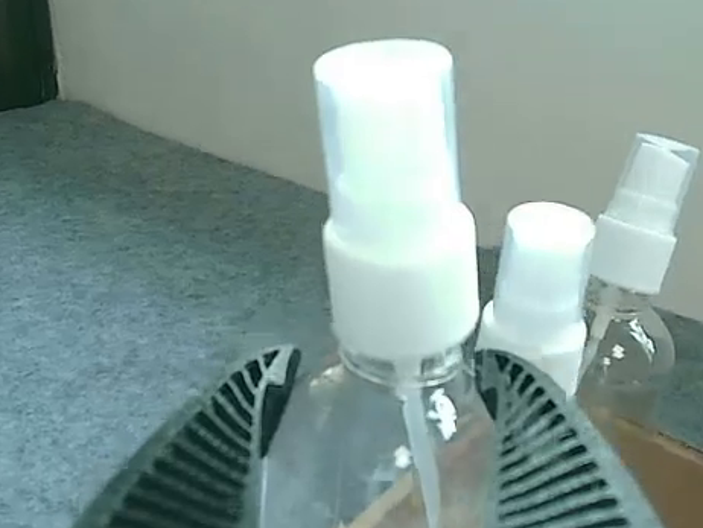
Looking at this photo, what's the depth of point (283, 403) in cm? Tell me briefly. Roughly 11.5 cm.
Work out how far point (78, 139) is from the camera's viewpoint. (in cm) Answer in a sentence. It's 57.1 cm away.
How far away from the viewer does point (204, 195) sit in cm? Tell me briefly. Estimated at 48.6 cm.
